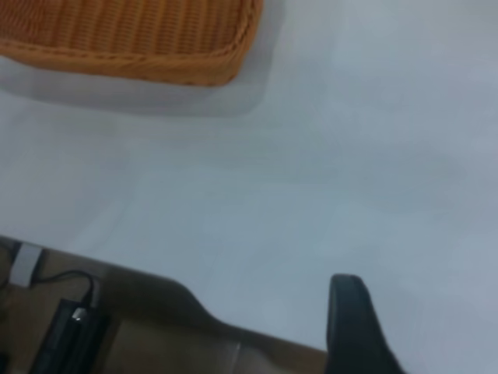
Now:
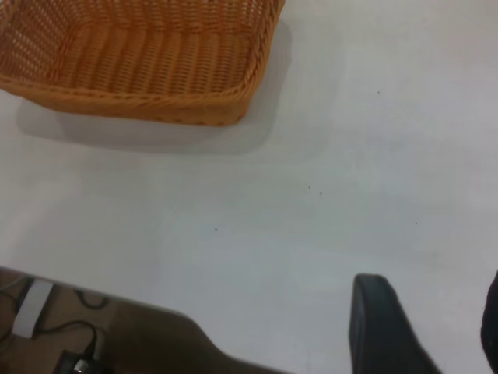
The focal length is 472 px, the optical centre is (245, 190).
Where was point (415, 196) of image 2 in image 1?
[410, 161]
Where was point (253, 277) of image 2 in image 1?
[244, 244]
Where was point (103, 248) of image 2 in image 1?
[92, 214]
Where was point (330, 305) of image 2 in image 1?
[321, 272]
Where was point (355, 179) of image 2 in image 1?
[350, 143]
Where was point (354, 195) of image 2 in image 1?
[348, 160]
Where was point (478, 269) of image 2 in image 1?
[470, 236]
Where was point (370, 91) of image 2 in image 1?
[368, 48]
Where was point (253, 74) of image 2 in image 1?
[244, 33]
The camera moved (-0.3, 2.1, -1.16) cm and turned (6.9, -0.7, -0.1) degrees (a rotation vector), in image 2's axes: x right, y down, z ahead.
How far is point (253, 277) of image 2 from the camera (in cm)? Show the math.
In image 1: (244, 244)
Lens distortion: small
Without the rotation = (244, 244) rotated by (-6.9, 0.7, 0.1) degrees = (250, 303)
Parallax in y = 303 - 277 = 26 px
Pixels from centre = 303 - 190 = 113 px
Depth = (focal length * move down - pixels from centre * move ahead) / parallax = (472 * 2.1 - 113 * (-1.16)) / 26 = (991.2 - (-131.08)) / 26 = 1122.28 / 26 = 43.2 cm
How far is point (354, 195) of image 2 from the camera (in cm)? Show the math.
In image 1: (348, 160)
Lens distortion: small
Without the rotation = (348, 160) rotated by (-6.9, 0.7, 0.1) degrees = (354, 217)
Parallax in y = 217 - 195 = 22 px
Pixels from centre = 217 - 190 = 27 px
Depth = (focal length * move down - pixels from centre * move ahead) / parallax = (472 * 2.1 - 27 * (-1.16)) / 22 = (991.2 - (-31.32)) / 22 = 1022.52 / 22 = 46.5 cm
